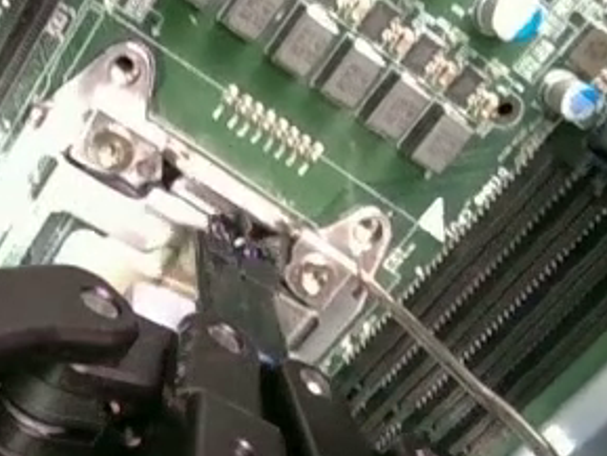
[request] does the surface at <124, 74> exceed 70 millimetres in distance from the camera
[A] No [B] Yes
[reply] [B] Yes
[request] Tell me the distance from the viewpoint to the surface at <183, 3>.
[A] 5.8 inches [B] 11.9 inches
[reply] [A] 5.8 inches
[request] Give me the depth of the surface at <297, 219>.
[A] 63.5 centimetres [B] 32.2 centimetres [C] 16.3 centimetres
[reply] [C] 16.3 centimetres
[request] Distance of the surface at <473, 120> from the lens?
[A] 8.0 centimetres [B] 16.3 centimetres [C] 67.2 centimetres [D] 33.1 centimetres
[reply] [B] 16.3 centimetres
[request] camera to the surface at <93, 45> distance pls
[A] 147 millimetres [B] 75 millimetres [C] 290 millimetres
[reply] [A] 147 millimetres
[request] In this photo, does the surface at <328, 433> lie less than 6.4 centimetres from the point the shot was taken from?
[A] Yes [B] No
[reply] [B] No
